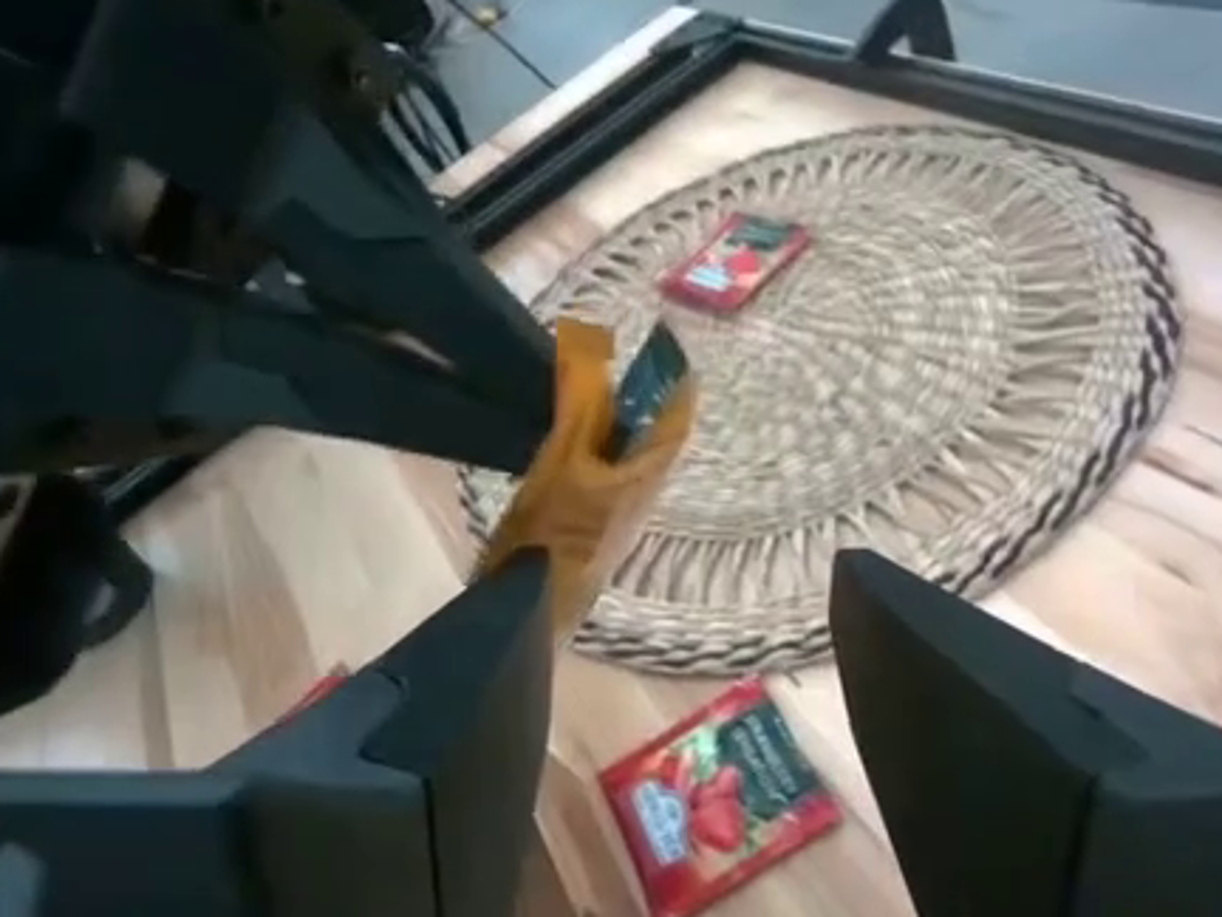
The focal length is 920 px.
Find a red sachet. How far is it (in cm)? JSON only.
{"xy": [719, 796], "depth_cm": 32.9}
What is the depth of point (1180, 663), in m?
0.297
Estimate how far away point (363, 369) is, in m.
0.119
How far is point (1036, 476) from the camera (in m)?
0.360
